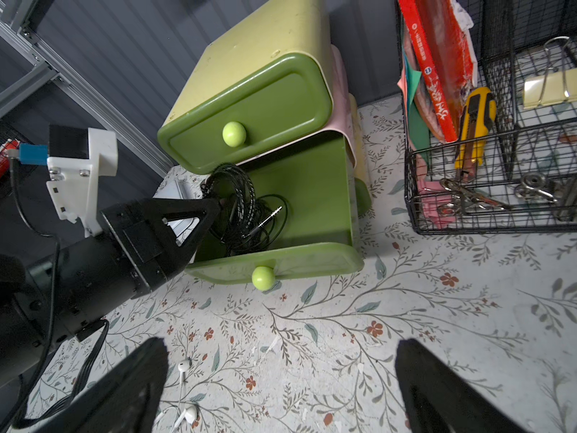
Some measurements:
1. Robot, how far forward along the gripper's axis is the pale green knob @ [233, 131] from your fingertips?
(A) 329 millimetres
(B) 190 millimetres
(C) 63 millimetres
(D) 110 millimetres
B
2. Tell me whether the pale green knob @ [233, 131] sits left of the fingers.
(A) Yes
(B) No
A
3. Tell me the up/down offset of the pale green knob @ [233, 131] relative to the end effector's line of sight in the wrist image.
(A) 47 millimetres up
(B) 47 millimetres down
A
